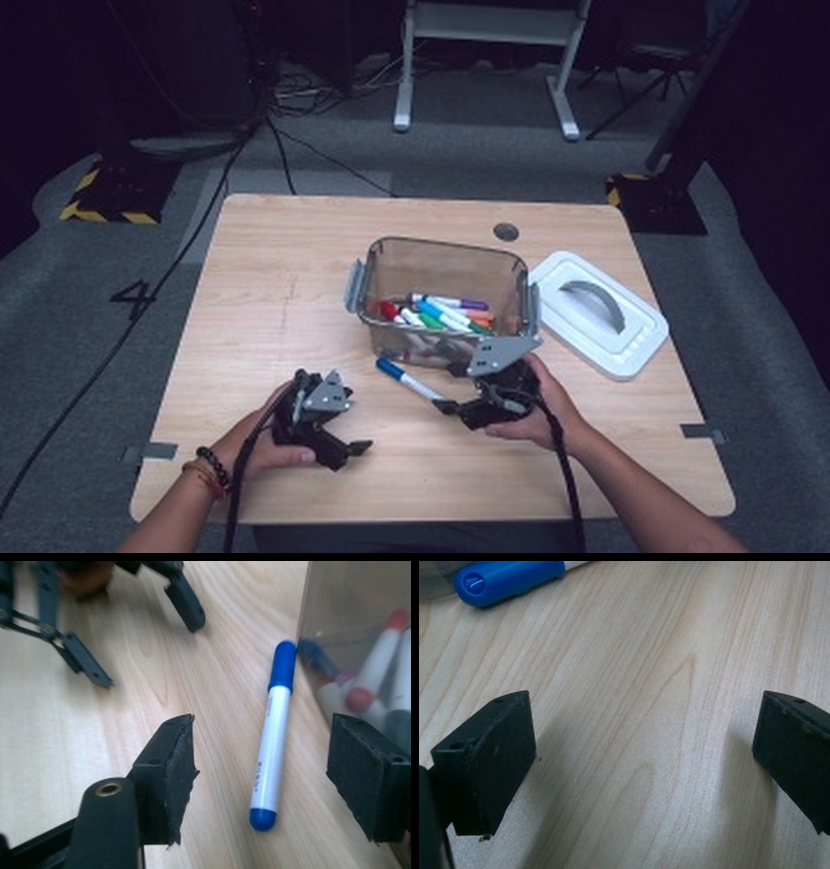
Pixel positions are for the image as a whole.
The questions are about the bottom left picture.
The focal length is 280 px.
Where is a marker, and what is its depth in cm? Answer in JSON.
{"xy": [274, 747], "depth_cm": 16.4}
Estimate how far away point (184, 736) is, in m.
0.09
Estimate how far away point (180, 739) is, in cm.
8.5
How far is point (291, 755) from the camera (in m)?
0.18
